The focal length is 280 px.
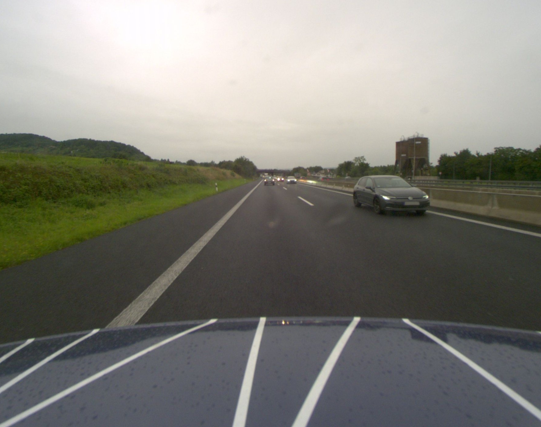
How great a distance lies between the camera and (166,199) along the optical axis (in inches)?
838

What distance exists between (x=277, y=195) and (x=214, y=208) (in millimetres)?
8331

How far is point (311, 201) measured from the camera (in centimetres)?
1696

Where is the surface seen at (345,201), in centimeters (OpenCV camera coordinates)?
(452, -80, 1724)

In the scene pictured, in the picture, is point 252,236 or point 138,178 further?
point 138,178

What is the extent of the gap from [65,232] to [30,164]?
972 cm

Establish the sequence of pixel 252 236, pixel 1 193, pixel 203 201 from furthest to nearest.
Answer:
pixel 203 201 → pixel 1 193 → pixel 252 236

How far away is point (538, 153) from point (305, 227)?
8006cm

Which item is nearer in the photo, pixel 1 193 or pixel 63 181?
pixel 1 193

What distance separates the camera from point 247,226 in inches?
372

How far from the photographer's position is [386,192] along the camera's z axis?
11.4 m

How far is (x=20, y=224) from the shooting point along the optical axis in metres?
9.21

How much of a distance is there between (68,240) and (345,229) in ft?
25.9

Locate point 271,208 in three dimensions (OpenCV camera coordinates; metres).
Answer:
(-0.02, -0.31, 14.44)

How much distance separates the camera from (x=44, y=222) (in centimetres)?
988

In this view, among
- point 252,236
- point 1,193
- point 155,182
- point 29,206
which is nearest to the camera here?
point 252,236

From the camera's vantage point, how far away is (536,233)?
760cm

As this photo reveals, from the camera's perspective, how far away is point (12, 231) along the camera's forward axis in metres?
8.56

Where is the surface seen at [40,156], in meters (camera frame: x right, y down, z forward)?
(-17.16, -4.25, 19.84)

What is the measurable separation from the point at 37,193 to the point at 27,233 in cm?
409

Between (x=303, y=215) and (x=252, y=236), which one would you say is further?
(x=303, y=215)

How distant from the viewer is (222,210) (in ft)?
46.2

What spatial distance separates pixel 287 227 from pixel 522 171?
8553cm
